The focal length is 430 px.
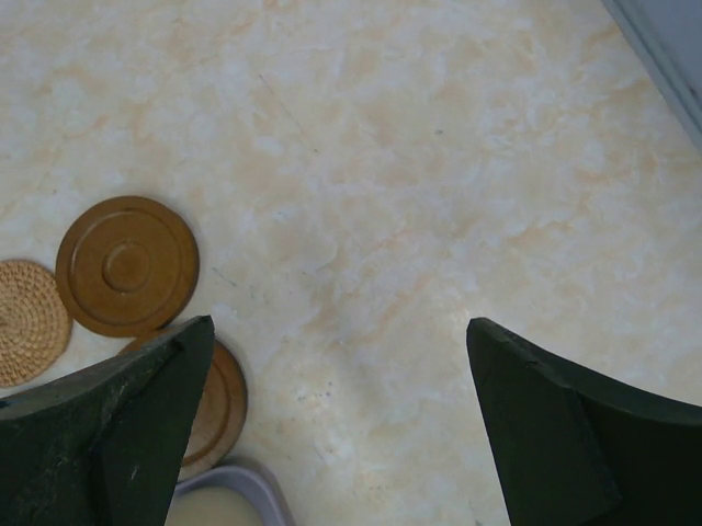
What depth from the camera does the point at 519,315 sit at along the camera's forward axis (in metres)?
0.319

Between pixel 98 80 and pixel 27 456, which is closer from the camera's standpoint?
pixel 27 456

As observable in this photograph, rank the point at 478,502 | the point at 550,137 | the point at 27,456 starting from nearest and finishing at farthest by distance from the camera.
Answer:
the point at 27,456
the point at 478,502
the point at 550,137

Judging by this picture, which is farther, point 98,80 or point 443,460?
point 98,80

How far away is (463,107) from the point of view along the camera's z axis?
1.112 ft

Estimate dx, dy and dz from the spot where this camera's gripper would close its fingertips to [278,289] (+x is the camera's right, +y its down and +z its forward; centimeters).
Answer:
(-5.2, -0.2, 17.9)

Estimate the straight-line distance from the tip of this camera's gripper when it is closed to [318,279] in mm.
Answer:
180

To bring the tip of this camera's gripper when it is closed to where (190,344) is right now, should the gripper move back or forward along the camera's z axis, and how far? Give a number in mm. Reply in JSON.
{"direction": "back", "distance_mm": 21}

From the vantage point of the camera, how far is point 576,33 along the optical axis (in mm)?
343

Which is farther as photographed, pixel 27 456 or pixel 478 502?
pixel 478 502

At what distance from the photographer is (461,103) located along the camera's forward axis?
340 millimetres

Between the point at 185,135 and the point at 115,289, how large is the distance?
13.4 cm

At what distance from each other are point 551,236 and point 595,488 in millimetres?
281

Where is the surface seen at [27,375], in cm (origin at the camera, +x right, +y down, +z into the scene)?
(-24.6, 8.3, 32.4)

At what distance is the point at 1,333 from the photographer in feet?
1.074

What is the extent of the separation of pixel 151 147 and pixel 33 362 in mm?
189

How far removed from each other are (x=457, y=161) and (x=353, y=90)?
10.1cm

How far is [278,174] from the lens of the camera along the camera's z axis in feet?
1.111

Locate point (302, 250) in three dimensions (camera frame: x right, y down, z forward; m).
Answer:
(-0.037, -0.012, 0.331)

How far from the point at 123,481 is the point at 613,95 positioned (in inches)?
15.69

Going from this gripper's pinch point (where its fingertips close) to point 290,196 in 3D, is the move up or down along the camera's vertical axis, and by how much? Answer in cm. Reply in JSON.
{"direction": "up", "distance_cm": 7.5}

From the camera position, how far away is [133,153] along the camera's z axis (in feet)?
1.133

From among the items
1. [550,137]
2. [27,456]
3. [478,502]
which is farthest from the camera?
[550,137]

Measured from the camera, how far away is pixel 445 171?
13.14 inches

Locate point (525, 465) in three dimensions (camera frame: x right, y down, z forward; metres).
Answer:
(0.042, 0.047, 0.101)

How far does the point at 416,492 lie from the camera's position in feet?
1.009

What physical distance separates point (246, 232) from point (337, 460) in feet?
0.603
